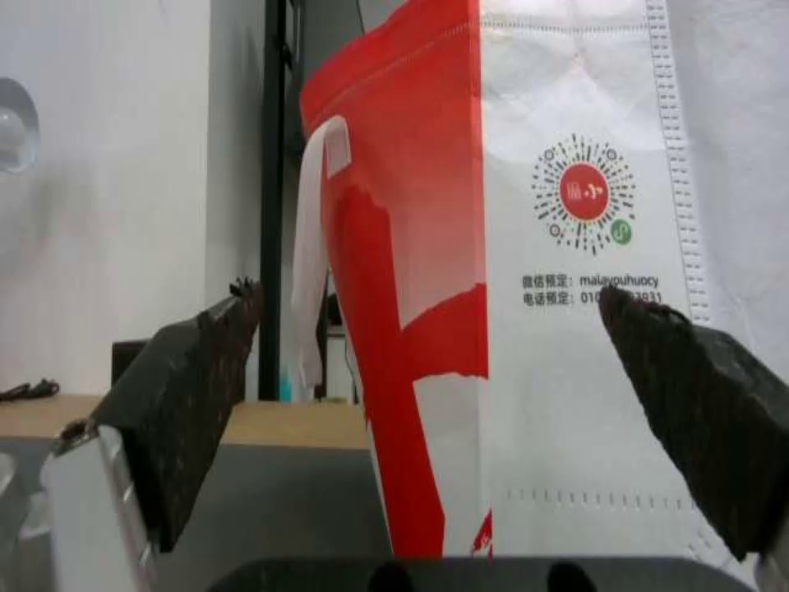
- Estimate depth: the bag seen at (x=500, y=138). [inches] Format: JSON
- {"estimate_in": 7.7}
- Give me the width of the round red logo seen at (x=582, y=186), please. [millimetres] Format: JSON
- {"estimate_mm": 23}
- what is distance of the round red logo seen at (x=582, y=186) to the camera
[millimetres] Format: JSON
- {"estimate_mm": 189}
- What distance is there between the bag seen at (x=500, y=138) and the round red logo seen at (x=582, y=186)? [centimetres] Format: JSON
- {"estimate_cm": 4.2}
